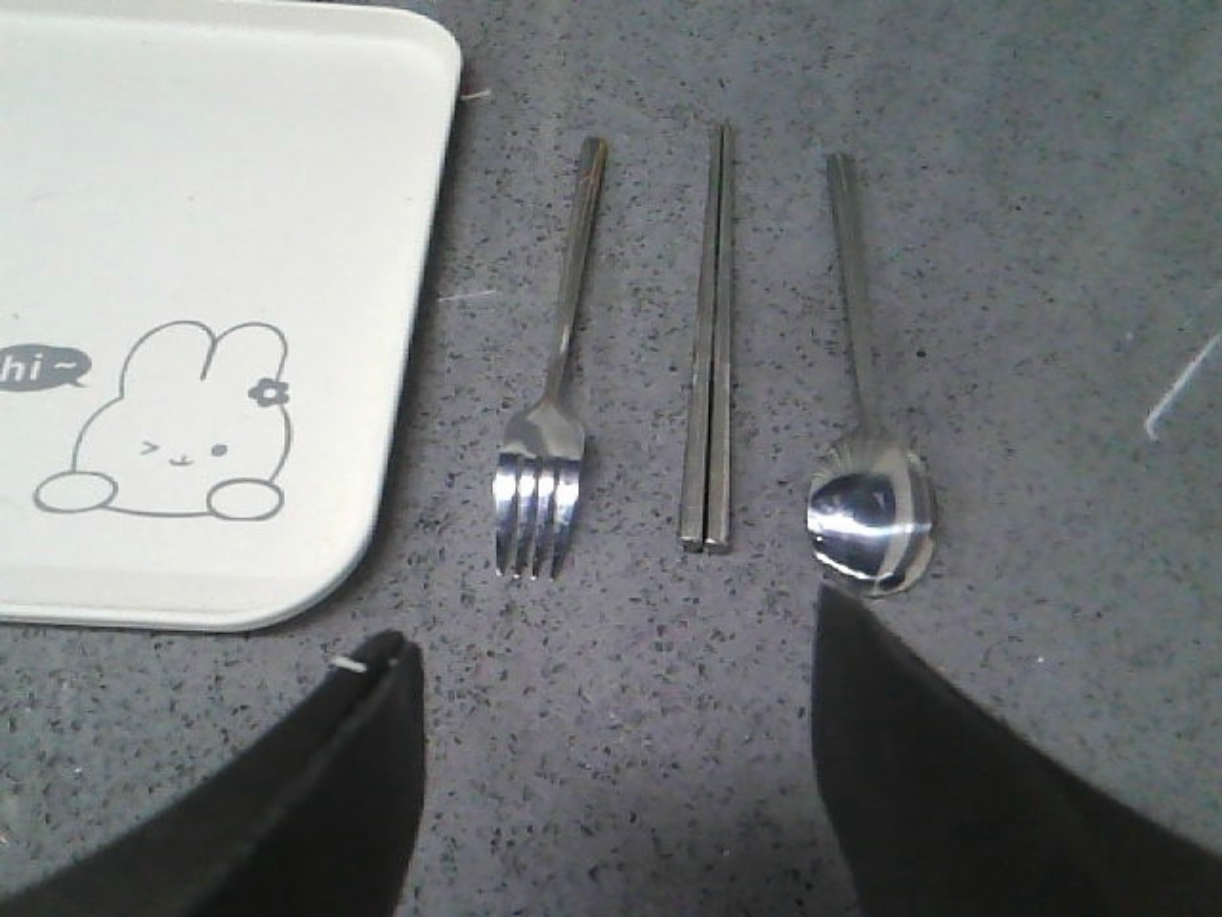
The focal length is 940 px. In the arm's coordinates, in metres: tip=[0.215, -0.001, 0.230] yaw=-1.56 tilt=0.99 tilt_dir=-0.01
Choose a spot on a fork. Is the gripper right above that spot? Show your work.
Fork: at (537, 478)
Spot straight below the gripper: (620, 892)
Offset right in the picture ~ -0.021 m
Offset up in the picture ~ 0.107 m
Picture right, in the arm's axes = (cos(yaw), sin(yaw)) = (cos(-1.56), sin(-1.56)) = (0.011, -1.000)
Picture up, in the arm's axes = (-sin(yaw), cos(yaw)) = (1.000, 0.011)
Move = offset right * picture right + offset up * picture up = -0.021 * (0.011, -1.000) + 0.107 * (1.000, 0.011) = (0.107, 0.022) m
Target = tip + move = (0.215, -0.001) + (0.107, 0.022) = (0.322, 0.021) m
Distance to move = sqrt(0.107**2 + 0.022**2) = 0.109 m
Lined up (within 0.02 m)? 0.109 >= 0.02, so no
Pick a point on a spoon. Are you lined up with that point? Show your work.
Spoon: at (871, 495)
Spot straight below the gripper: (620, 892)
Offset right in the picture ~ 0.075 m
Offset up in the picture ~ 0.102 m
Picture right, in the arm's axes = (cos(yaw), sin(yaw)) = (cos(-1.56), sin(-1.56)) = (0.011, -1.000)
Picture up, in the arm's axes = (-sin(yaw), cos(yaw)) = (1.000, 0.011)
Move = offset right * picture right + offset up * picture up = 0.075 * (0.011, -1.000) + 0.102 * (1.000, 0.011) = (0.103, -0.074) m
Target = tip + move = (0.215, -0.001) + (0.103, -0.074) = (0.318, -0.075) m
Distance to move = sqrt(0.103**2 + (-0.074)**2) = 0.127 m
Lined up (within 0.02 m)? 0.127 >= 0.02, so no
